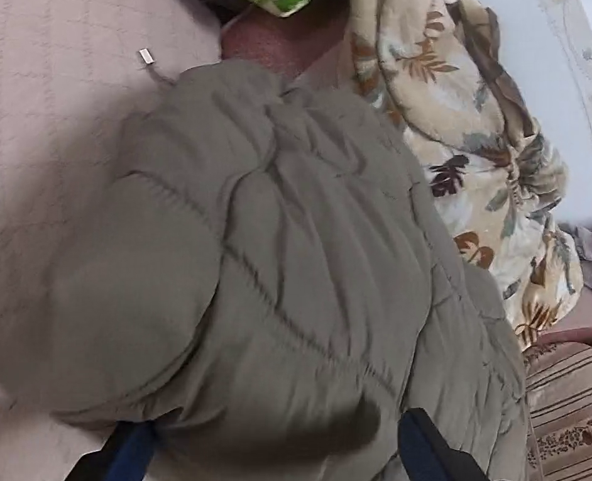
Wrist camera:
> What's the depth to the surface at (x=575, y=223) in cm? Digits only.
88.9
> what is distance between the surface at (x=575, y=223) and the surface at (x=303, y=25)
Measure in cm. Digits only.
92.9
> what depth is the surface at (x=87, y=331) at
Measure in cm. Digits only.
8.8
